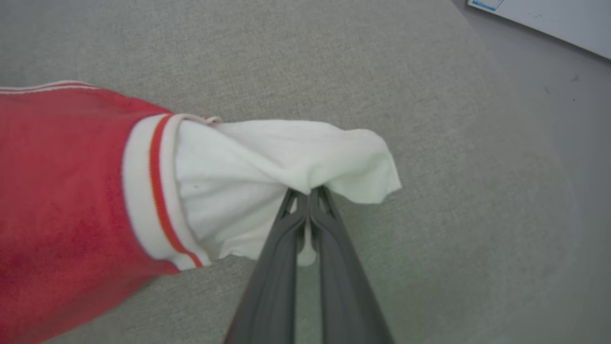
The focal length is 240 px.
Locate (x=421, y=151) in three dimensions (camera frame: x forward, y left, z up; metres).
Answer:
(0.164, -0.083, 0.012)

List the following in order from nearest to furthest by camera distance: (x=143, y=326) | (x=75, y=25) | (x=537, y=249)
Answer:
(x=143, y=326) < (x=537, y=249) < (x=75, y=25)

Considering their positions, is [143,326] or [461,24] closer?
[143,326]

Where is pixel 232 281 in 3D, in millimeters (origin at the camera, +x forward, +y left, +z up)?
(137, 43, -66)

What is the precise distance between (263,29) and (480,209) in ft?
0.69

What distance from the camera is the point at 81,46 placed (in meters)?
0.17

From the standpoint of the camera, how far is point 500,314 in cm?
14.0

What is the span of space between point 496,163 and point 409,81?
0.289ft

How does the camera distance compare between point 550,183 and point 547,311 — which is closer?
point 547,311

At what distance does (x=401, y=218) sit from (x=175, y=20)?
229mm

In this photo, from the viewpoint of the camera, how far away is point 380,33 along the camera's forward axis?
0.632 ft

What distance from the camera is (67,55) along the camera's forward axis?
171 millimetres

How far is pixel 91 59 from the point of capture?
0.17 m

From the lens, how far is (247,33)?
0.599ft

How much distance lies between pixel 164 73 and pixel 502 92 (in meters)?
0.26

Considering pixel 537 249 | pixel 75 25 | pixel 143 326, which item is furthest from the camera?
pixel 75 25

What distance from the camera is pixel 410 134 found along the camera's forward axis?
0.547 ft

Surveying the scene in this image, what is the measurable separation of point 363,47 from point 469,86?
9.1 cm

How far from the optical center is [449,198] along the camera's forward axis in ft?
0.51

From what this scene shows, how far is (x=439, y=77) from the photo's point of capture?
0.601 feet

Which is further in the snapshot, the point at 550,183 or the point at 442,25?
the point at 442,25

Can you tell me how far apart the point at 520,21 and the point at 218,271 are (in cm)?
98.5

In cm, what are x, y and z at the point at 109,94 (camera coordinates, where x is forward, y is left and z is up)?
(14.7, 12.7, 4.9)
